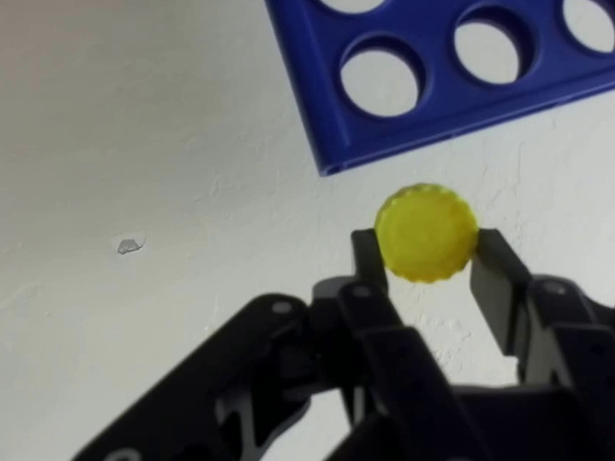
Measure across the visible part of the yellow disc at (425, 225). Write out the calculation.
True size ≈ 2.9 cm
Edges: (414, 185), (440, 279)
Size in the image = √((440 - 414)² + (279 - 185)²) = 98 px
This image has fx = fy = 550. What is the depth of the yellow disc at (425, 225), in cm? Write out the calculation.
Distance from the camera = focal length · true size / size in the image = 550 · 2.9 / 98 = 16.3 cm
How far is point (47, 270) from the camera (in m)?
0.33
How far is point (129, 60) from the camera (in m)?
0.36
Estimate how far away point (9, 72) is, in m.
0.34
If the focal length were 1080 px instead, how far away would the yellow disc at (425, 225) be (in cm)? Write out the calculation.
Distance from the camera = focal length · true size / size in the image = 1080 · 2.9 / 98 = 32.0 cm
